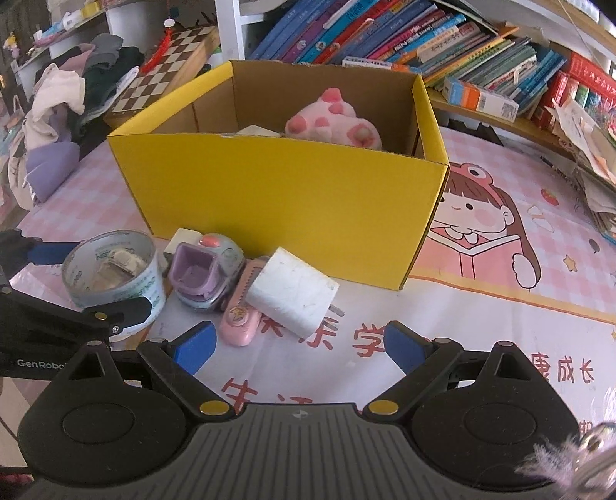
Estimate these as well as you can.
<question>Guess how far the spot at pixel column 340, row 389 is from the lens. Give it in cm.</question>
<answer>17.3 cm</answer>
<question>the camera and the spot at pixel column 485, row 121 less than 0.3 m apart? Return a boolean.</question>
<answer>false</answer>
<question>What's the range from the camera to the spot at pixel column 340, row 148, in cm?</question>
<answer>13.9 cm</answer>
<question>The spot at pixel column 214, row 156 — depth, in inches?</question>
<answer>6.5 in</answer>
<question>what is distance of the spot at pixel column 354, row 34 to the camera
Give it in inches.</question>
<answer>16.4 in</answer>
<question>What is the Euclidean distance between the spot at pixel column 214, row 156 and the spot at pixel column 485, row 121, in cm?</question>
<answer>48.9 cm</answer>
